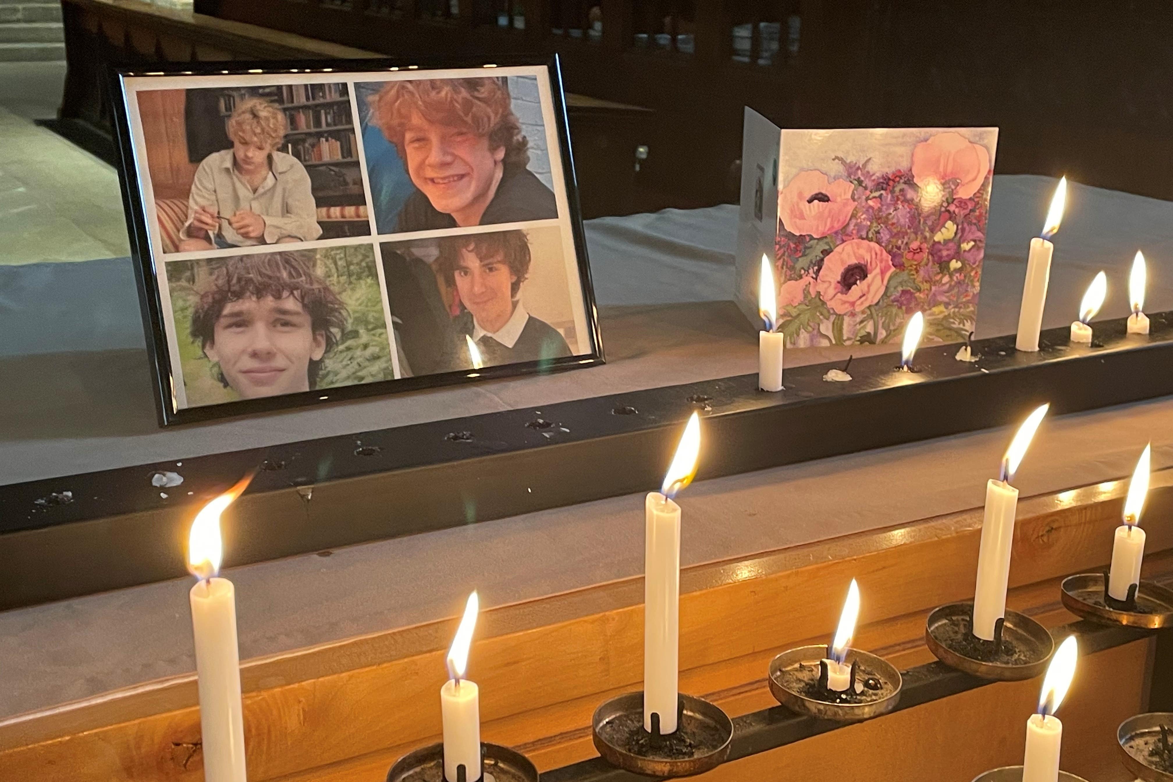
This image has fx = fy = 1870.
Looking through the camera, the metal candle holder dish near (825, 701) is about 0.94 m away.
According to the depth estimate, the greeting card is 1.39 m from the camera.
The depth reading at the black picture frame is 1.26 m.
